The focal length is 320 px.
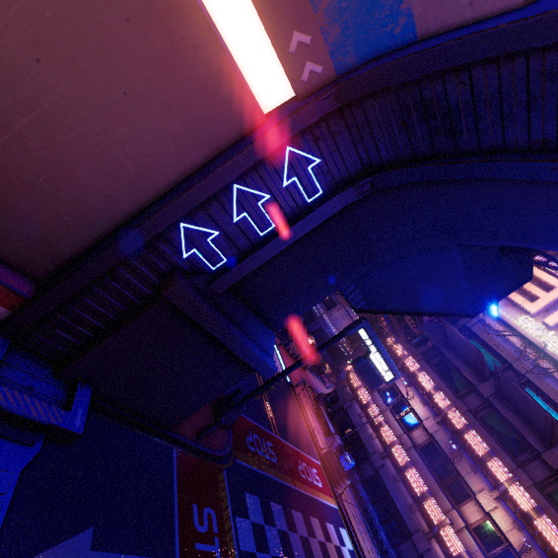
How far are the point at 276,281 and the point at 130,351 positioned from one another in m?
4.07

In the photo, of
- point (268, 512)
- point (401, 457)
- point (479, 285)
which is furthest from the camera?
point (401, 457)

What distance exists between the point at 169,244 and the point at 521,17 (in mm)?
6984

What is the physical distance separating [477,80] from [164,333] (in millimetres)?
8216

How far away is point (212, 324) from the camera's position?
313 inches

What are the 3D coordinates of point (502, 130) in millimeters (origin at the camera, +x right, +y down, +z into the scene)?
(3885, -2585, 5303)

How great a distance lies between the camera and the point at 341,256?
350 inches

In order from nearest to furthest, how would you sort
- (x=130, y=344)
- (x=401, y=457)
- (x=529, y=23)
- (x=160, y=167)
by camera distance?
(x=529, y=23) < (x=160, y=167) < (x=130, y=344) < (x=401, y=457)

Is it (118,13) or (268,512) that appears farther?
(268,512)

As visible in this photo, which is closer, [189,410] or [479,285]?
[189,410]

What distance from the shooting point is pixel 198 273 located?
7734 millimetres

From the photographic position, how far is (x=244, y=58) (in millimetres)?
6357

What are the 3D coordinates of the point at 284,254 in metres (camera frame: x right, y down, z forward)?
(0.15, -0.65, 8.29)

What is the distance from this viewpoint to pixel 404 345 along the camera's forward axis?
91.9 feet

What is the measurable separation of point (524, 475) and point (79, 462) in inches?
929

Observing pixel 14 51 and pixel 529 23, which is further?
pixel 14 51

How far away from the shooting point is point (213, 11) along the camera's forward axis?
581 cm

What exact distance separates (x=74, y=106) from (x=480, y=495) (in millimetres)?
26511

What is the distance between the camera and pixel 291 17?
5487 mm

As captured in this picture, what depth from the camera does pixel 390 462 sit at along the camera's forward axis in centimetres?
2289

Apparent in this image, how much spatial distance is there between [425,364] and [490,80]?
2496 centimetres

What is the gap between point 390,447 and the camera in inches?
892

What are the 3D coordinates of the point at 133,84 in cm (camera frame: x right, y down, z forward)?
(-266, -358, 579)
